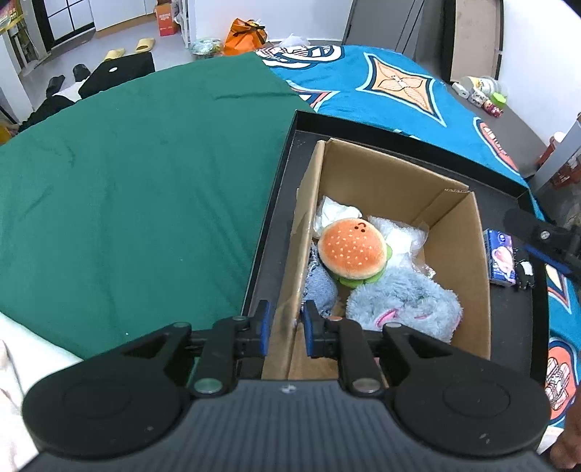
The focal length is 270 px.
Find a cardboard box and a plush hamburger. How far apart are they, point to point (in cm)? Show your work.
Cardboard box: at (454, 232), depth ≈ 21.1 cm
Plush hamburger: at (352, 249), depth ≈ 19.4 cm
Difference across the image ≈ 10.4 cm
Depth difference = 21.1 - 19.4 = 1.7 cm
Total distance = √(difference across the image² + depth difference²) = √(10.4² + 1.7²) = 10.5 cm
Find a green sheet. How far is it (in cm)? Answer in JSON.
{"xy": [145, 182], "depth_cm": 28.2}
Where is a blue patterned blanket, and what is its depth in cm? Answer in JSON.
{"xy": [399, 87], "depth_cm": 42.1}
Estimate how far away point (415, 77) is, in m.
0.448
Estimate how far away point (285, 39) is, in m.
1.104
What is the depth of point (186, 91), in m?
0.362
